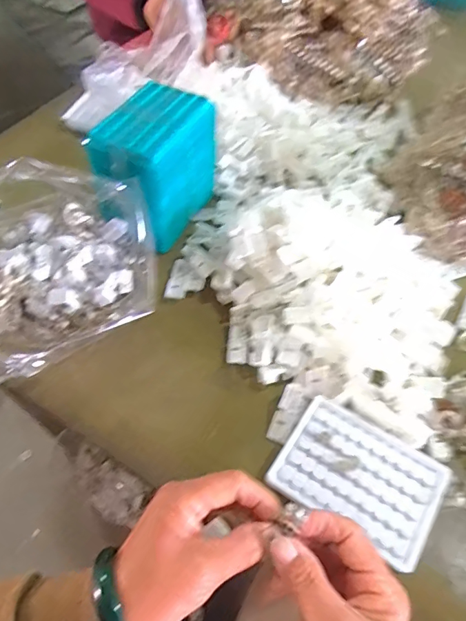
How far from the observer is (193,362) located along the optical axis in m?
0.478

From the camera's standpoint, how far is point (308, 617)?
0.254 m

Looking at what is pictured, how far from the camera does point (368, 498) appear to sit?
1.229 ft

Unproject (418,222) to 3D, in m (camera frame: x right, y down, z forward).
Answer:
(0.223, -0.105, 0.539)

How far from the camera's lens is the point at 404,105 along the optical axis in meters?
0.711

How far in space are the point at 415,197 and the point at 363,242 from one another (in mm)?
106

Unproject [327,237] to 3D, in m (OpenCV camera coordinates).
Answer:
(0.106, -0.082, 0.506)

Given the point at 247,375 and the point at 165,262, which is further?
the point at 165,262

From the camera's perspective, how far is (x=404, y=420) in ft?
1.336

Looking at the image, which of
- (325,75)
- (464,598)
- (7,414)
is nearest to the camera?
(464,598)

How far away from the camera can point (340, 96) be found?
2.276 ft

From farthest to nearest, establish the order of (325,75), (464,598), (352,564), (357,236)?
(325,75)
(357,236)
(464,598)
(352,564)

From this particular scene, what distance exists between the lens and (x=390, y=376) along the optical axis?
0.434m

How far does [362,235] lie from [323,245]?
5.7 cm

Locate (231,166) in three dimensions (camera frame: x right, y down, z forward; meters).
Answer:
(-0.002, -0.193, 0.602)

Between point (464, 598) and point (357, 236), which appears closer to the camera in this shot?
point (464, 598)

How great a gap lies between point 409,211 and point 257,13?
46.5 cm

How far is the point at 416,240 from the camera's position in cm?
53.8

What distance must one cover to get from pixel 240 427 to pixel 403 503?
0.153 metres

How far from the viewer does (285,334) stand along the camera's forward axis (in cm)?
45.2

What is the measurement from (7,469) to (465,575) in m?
1.025

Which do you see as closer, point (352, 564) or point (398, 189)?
point (352, 564)

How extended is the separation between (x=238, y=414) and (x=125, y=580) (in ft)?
0.642
